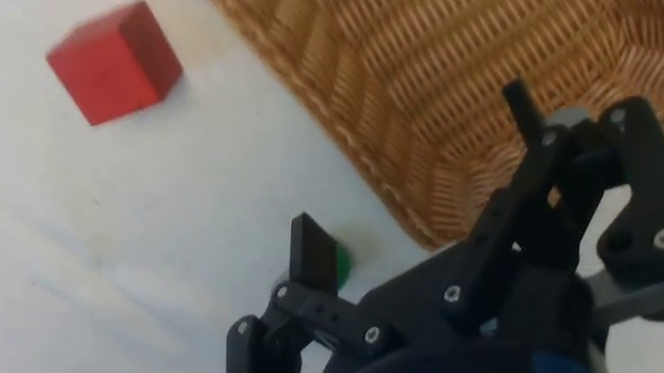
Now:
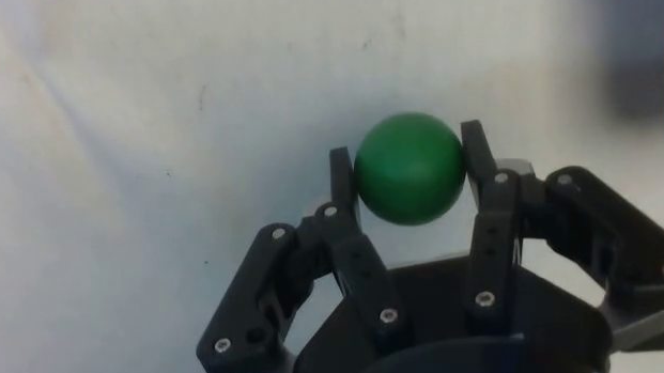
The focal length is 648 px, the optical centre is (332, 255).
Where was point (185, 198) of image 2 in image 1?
[202, 321]
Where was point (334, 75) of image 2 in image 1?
[251, 236]
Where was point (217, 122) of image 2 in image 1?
[200, 277]
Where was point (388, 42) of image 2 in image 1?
[271, 212]
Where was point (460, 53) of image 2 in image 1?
[315, 207]
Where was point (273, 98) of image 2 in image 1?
[224, 257]
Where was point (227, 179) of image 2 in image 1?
[220, 305]
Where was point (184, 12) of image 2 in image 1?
[158, 228]
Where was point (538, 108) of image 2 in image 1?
[380, 222]
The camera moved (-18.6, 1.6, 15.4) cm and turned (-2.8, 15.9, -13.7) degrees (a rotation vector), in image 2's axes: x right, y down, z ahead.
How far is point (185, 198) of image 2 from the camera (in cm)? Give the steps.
Match in image 1: (202, 321)
Lens distortion: small
Without the rotation = (202, 321) rotated by (2.8, -15.9, 13.7) degrees = (-9, 236)
Parallax in x = -9 − 185 = -194 px
Pixels from centre = -9 − 332 = -341 px
Depth = (focal length × move right − pixels from centre × move ahead) ÷ parallax = (648 × (-18.6) − (-341) × 15.4) ÷ (-194) = (-12052.8 − (-5251.4)) ÷ (-194) = -6801.4 ÷ (-194) = 35.1 cm
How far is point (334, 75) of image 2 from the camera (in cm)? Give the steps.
Match in image 1: (251, 236)
Lens distortion: small
Without the rotation = (251, 236) rotated by (2.8, -15.9, 13.7) degrees = (69, 159)
Parallax in x = 69 − 334 = -265 px
Pixels from centre = 69 − 332 = -263 px
Depth = (focal length × move right − pixels from centre × move ahead) ÷ parallax = (648 × (-18.6) − (-263) × 15.4) ÷ (-265) = (-12052.8 − (-4050.2)) ÷ (-265) = -8002.6 ÷ (-265) = 30.2 cm
